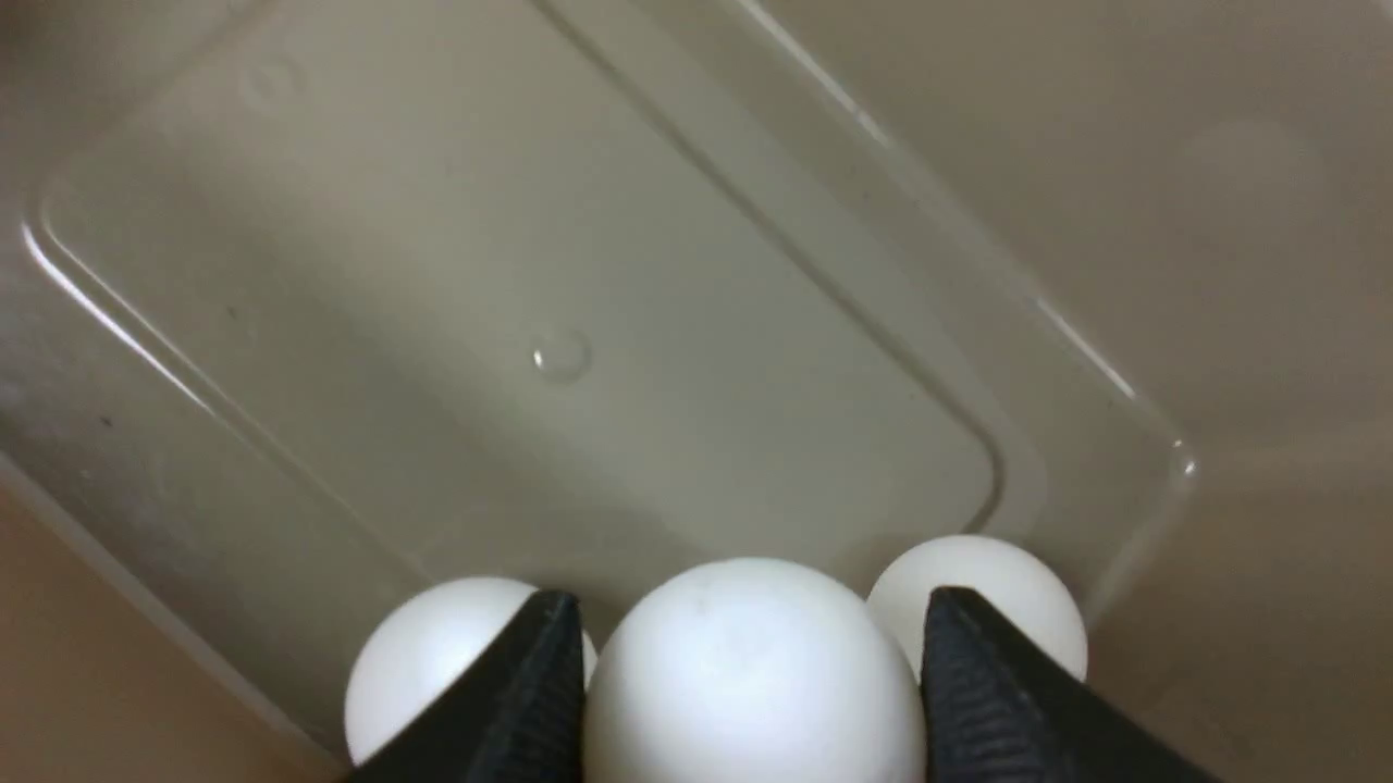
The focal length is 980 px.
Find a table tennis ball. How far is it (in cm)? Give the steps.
Position in the image: (752, 686)
Edges: (596, 670), (910, 670)
Apparent size = 910 - 596 = 314 px
Physical size ≈ 3.5 cm
Depth = focal length * physical size / apparent size = 980 * 3.5 / 314 = 10.9 cm
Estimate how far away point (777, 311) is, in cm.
20.2
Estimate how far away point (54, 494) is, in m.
0.17
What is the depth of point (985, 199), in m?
0.21
